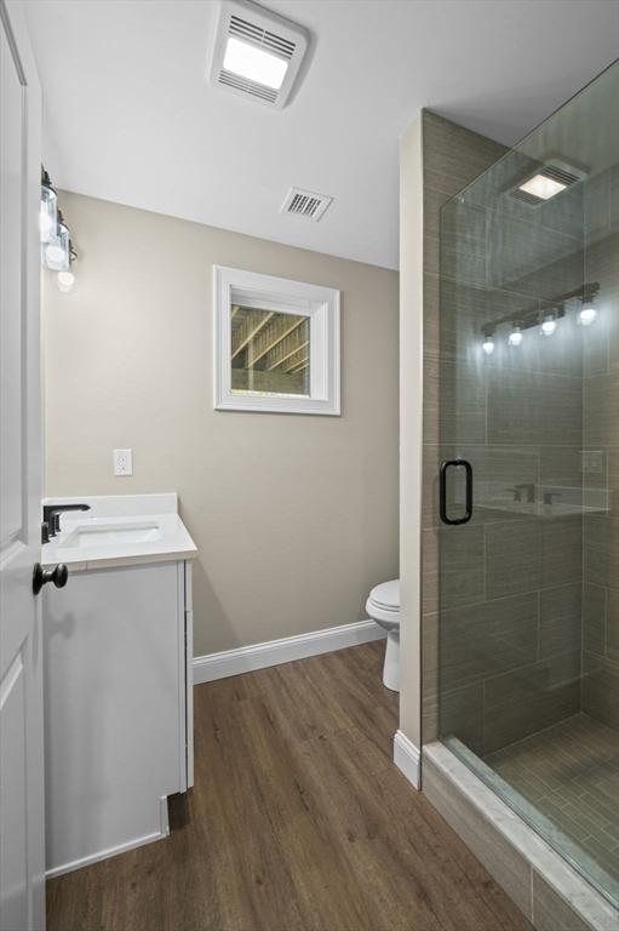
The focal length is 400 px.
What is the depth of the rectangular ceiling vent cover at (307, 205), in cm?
195.0
